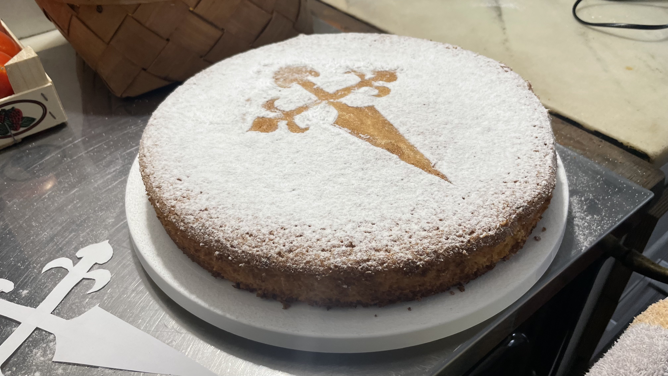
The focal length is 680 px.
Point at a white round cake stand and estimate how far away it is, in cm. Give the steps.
Pixel: (339, 320)
Endpoints: (149, 273), (523, 294)
Size in the image = sqrt((523 - 149)**2 + (294 - 273)**2) = 375 px
Real size ~ 23.5 cm
Depth = focal length * real size / size in the image = 680 * 23.5 / 375 = 42.6 cm
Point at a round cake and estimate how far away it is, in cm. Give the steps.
Pixel: (349, 167)
Endpoints: (142, 174), (553, 164)
Size in the image = sqrt((553 - 142)**2 + (174 - 164)**2) = 411 px
Real size ~ 28.7 cm
Depth = focal length * real size / size in the image = 680 * 28.7 / 411 = 47.5 cm
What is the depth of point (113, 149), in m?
0.600
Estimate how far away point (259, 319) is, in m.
0.417
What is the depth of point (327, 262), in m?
0.406
